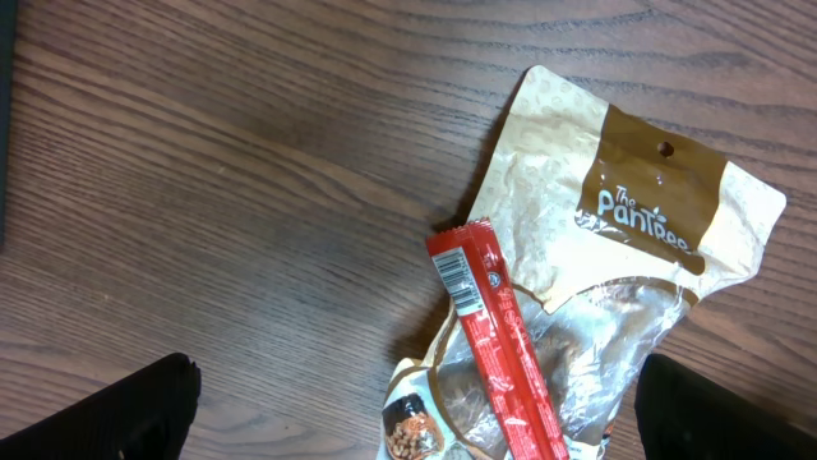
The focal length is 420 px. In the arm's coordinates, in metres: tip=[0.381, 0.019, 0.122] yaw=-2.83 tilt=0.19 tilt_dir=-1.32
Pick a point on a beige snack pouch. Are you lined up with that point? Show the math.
Beige snack pouch: at (633, 219)
Where the gripper would land: (405, 230)
Gap right in the image ~ 0.107 m
Gap up in the image ~ 0.013 m
Image right, in the arm's axes = (cos(yaw), sin(yaw)) = (cos(-2.83), sin(-2.83)) = (-0.952, -0.307)
Image up, in the arm's axes = (-sin(yaw), cos(yaw)) = (0.307, -0.952)
Move = gap right * image right + gap up * image up = 0.107 * (-0.952, -0.307) + 0.013 * (0.307, -0.952) = (-0.098, -0.045) m
New position = tip + move = (0.381, 0.019) + (-0.098, -0.045) = (0.283, -0.026) m
Length of the move = sqrt((-0.098)**2 + (-0.045)**2) = 0.108 m
Lined up (within 0.02 m)? 0.108 >= 0.02, so no
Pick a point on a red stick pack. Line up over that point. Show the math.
Red stick pack: at (464, 249)
Where the gripper would land: (405, 230)
Gap right in the image ~ 0.029 m
Gap up in the image ~ -0.004 m
Image right, in the arm's axes = (cos(yaw), sin(yaw)) = (cos(-2.83), sin(-2.83)) = (-0.952, -0.307)
Image up, in the arm's axes = (-sin(yaw), cos(yaw)) = (0.307, -0.952)
Move = gap right * image right + gap up * image up = 0.029 * (-0.952, -0.307) + (-0.004) * (0.307, -0.952) = (-0.029, -0.005) m
New position = tip + move = (0.381, 0.019) + (-0.029, -0.005) = (0.352, 0.014) m
Length of the move = sqrt((-0.029)**2 + (-0.005)**2) = 0.029 m
Lined up to begin with (within 0.02 m)? 0.029 >= 0.02, so no
